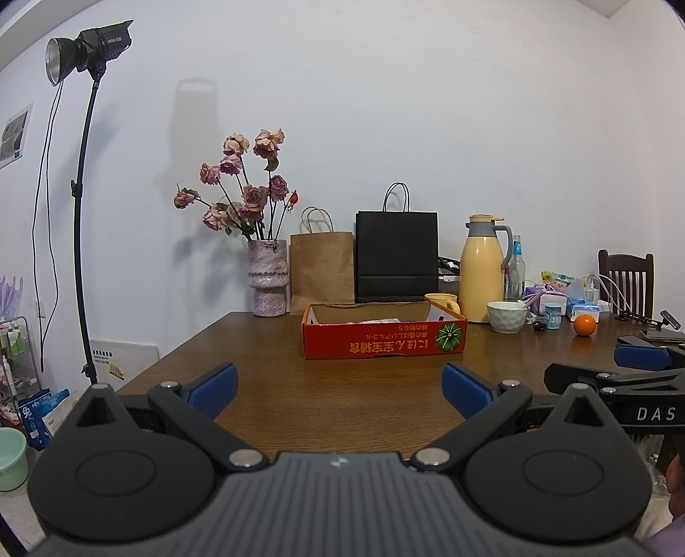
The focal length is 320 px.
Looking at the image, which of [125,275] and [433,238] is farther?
[125,275]

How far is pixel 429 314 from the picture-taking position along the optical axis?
0.822m

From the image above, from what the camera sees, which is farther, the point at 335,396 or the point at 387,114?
the point at 387,114

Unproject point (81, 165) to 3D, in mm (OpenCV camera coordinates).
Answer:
(-806, -374, 692)

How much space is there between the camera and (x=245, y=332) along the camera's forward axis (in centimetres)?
79.4

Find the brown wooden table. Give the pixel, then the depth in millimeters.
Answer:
[343, 394], 452 millimeters

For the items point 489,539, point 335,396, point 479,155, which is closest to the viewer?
point 489,539

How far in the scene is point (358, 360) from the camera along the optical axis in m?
0.597

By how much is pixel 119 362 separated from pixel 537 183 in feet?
6.152

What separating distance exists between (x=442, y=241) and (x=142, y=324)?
46.62 inches

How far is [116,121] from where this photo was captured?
991 mm

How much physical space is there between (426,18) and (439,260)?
41.20 inches

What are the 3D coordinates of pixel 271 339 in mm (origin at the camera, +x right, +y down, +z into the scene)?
(-163, 125, 735)

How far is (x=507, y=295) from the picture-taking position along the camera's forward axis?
1003 mm

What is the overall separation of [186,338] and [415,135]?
1123 mm

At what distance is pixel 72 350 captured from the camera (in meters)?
1.100

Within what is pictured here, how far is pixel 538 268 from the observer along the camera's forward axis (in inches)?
42.44

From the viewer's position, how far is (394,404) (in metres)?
0.418

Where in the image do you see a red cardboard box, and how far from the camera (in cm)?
(383,339), 59.8 cm

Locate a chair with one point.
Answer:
(625,279)
